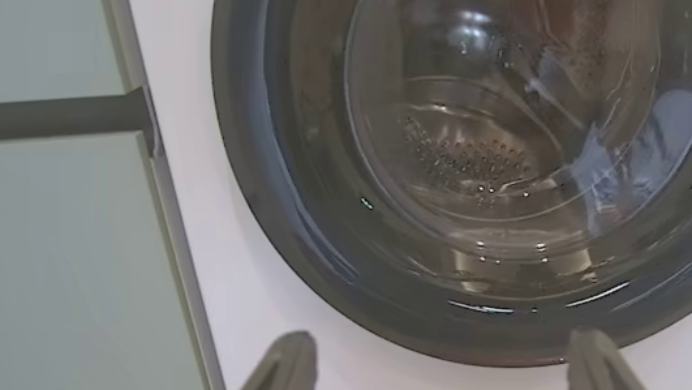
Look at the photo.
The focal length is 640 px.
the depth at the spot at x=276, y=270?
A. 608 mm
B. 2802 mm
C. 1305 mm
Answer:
A.
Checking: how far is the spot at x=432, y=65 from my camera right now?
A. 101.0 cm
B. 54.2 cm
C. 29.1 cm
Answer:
B.
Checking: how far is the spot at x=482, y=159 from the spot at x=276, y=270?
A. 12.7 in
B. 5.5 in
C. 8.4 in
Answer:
C.
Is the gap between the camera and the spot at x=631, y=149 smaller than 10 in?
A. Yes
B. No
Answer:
B.
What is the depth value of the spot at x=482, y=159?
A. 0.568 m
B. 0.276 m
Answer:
A.
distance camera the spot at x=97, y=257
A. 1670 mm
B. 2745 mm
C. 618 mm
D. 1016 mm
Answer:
C.
